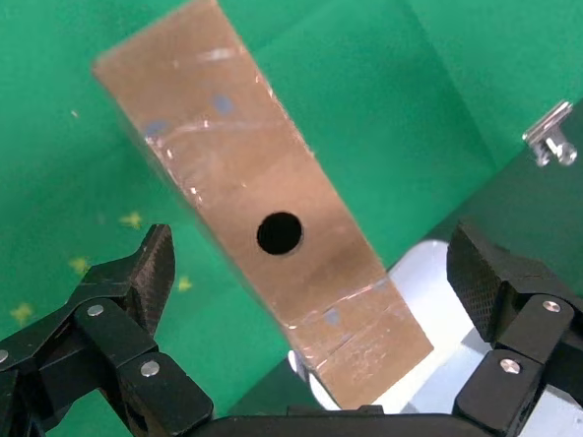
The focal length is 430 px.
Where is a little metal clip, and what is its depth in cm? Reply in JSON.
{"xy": [550, 139], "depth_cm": 50.9}
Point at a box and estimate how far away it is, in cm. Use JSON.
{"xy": [257, 210], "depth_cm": 16.2}
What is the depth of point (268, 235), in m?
0.17
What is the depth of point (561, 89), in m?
0.52
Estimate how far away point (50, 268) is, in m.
0.35
